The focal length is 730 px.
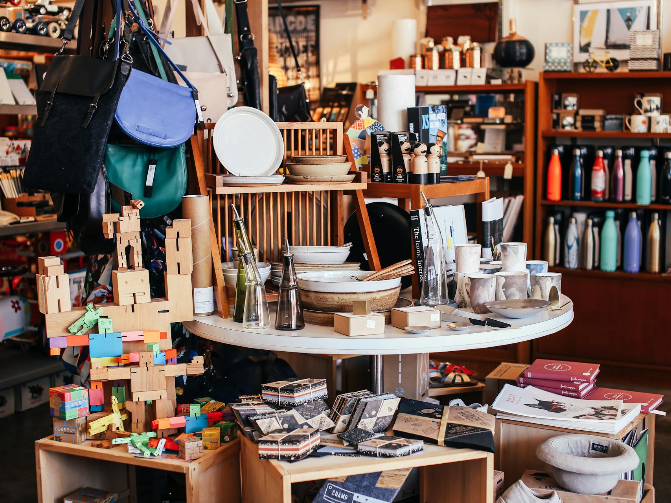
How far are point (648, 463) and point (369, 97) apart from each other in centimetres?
323

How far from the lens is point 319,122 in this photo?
267 centimetres

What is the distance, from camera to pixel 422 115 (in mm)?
2763

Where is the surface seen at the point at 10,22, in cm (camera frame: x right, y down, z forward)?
(-187, -131, 425)

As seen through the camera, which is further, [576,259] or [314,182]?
[576,259]

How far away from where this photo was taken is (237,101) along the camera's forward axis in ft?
10.0

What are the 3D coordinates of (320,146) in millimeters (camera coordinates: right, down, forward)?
(-56, -385, 2697)

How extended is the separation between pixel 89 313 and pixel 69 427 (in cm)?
36

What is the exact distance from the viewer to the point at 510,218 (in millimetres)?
4866

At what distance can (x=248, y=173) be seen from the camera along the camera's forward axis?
250cm

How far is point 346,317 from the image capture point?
2072 mm

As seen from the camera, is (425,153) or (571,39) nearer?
(425,153)

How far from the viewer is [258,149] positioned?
2.54 meters

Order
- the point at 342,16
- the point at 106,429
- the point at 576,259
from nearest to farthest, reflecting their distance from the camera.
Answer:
the point at 106,429 → the point at 576,259 → the point at 342,16

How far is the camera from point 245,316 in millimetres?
2198

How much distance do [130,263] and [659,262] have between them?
345cm

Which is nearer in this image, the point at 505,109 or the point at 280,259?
the point at 280,259

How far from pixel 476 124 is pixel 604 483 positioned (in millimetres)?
3362

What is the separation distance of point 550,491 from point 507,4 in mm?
3844

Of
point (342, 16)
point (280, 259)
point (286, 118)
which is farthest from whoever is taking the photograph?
point (342, 16)

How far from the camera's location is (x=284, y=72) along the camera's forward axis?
5893mm

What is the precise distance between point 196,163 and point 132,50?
459 millimetres

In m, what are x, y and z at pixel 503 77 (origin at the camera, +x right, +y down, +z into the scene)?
(1.12, -1.16, 4.87)
